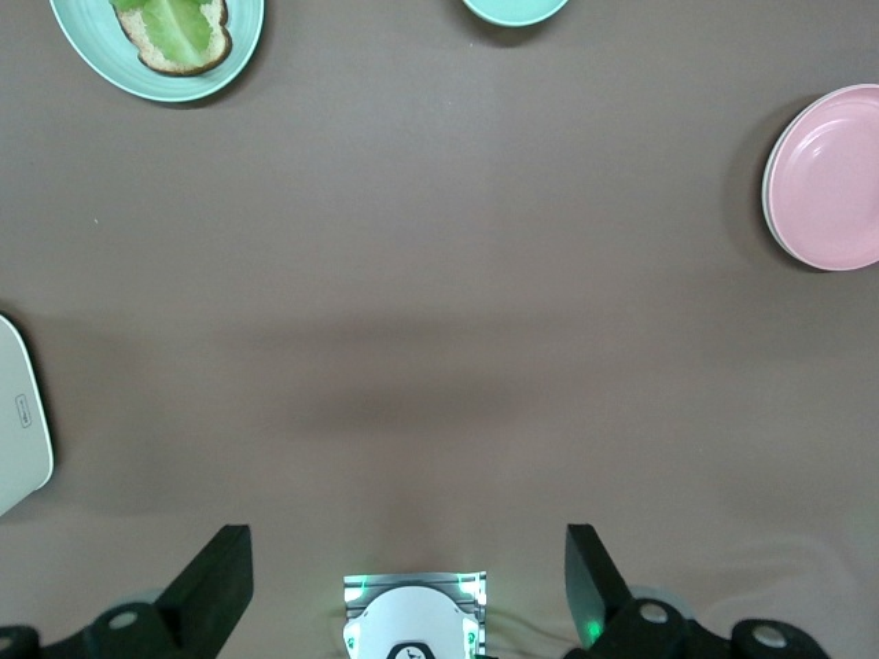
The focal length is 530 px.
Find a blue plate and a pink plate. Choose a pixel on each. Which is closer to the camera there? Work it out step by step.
Blue plate: pixel (92, 30), depth ≈ 52.2 cm
Pink plate: pixel (822, 177), depth ≈ 60.0 cm
Comparison: 52.2 < 60.0
Answer: blue plate
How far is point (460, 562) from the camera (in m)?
0.720
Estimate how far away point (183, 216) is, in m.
0.581
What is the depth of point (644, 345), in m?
0.652
